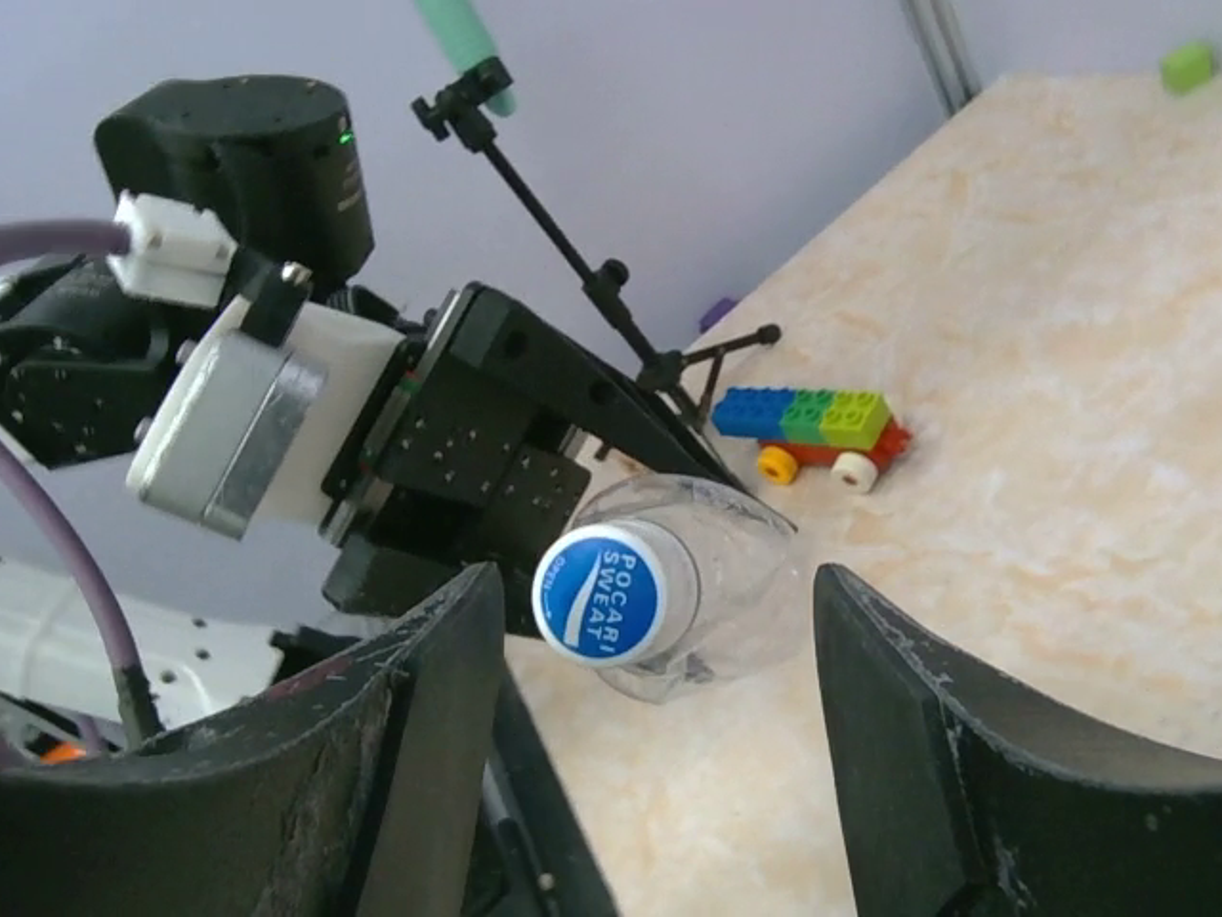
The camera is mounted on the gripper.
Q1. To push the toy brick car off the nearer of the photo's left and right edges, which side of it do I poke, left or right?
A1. left

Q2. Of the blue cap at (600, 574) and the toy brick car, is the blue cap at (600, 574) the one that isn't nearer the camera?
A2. no

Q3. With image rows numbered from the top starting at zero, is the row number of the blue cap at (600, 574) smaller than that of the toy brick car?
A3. no

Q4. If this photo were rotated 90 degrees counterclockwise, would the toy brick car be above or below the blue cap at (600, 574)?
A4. above

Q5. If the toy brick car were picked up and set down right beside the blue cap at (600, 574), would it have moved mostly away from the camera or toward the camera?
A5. toward the camera

